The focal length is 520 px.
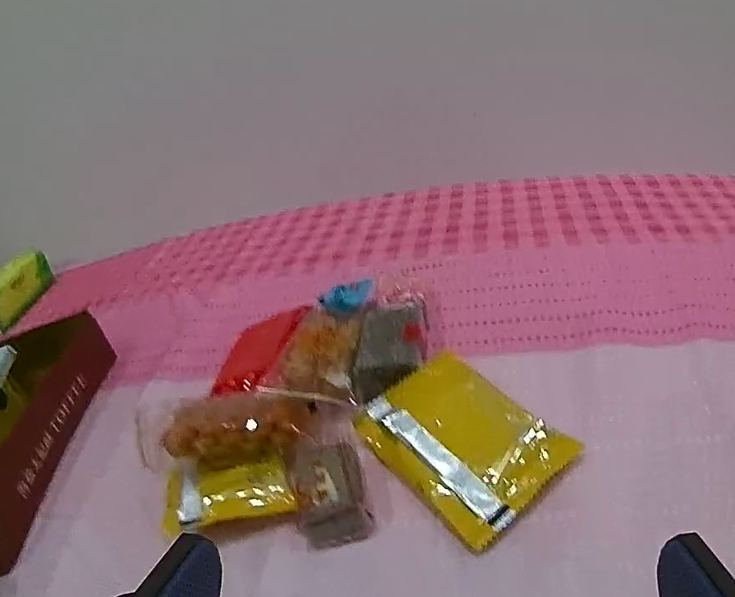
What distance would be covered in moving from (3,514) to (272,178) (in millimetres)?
452

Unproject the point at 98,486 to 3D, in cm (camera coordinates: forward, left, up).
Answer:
(29.8, 18.5, -11.6)

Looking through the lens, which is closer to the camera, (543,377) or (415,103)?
(543,377)

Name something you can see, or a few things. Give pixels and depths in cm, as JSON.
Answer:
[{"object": "yellow packet", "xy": [466, 446], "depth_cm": 23.1}]

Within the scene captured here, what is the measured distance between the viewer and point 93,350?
1.323 ft

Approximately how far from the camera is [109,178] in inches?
25.12

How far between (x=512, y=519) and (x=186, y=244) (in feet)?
1.761

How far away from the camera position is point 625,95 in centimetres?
45.8

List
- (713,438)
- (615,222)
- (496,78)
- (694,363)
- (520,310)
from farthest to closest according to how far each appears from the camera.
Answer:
(496,78) > (615,222) > (520,310) > (694,363) > (713,438)

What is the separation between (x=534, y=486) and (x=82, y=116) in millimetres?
685

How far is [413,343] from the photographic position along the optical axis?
294 mm

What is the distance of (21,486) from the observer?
0.284 meters

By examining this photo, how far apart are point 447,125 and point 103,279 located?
0.467 meters

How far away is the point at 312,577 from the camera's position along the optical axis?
20.9 cm

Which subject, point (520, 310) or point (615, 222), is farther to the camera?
point (615, 222)

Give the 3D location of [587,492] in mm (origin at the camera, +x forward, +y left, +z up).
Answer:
(209, -100, -87)

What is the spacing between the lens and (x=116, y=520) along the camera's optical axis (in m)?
0.268

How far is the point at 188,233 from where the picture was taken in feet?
2.166
